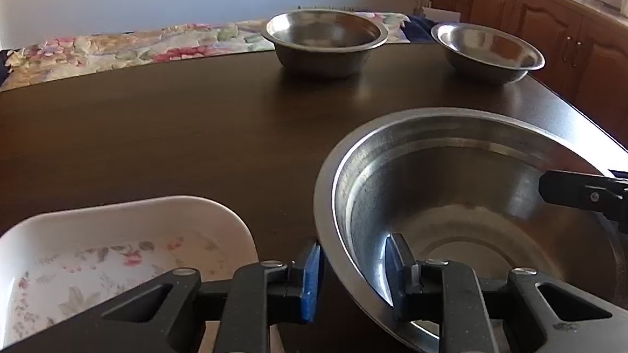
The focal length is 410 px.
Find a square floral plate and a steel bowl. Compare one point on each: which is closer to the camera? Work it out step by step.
Square floral plate: pixel (59, 263), depth: about 16.2 cm
Steel bowl: pixel (343, 32), depth: about 43.3 cm
Depths: 16.2 < 43.3
Closer to the camera: square floral plate
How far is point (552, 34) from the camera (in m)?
1.392
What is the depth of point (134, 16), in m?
1.720
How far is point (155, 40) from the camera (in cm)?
114.2
